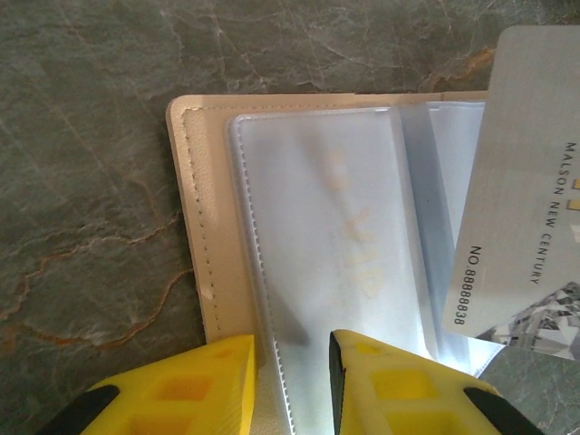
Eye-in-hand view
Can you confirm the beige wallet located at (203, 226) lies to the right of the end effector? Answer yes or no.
no
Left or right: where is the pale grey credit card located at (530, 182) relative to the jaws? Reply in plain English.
To reach the pale grey credit card located at (530, 182), the hand has to go right.
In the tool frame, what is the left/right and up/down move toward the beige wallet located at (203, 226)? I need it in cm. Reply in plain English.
In the gripper's own frame, pointing the fingers straight at the beige wallet located at (203, 226) calls for a shift of 2 cm left and 3 cm up.
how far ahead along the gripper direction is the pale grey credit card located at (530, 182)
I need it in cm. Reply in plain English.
Ignoring sideways offset, the pale grey credit card located at (530, 182) is ahead of the fingertips along the gripper's pointing direction by 2 cm.
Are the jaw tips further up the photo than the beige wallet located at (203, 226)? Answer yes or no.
No.
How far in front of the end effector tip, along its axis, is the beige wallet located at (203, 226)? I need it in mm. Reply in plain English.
The forward distance from the fingertips along the gripper's pointing direction to the beige wallet located at (203, 226) is 5 mm.
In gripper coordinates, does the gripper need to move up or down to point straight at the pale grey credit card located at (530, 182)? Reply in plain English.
In the gripper frame, pointing straight at the pale grey credit card located at (530, 182) requires the gripper to move up.
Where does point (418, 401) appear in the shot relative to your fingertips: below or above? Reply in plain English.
In the shot, point (418, 401) is below the fingertips.
